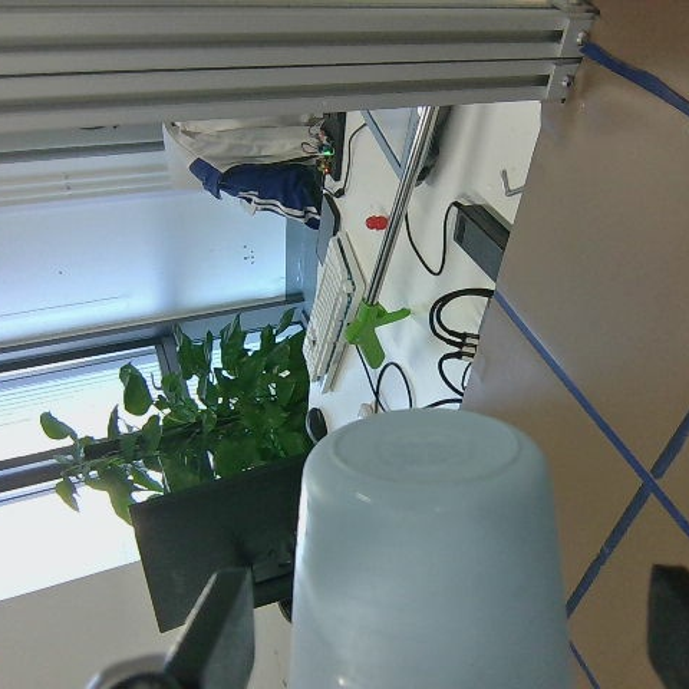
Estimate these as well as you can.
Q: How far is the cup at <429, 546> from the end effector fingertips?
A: Approx. 2.9 cm
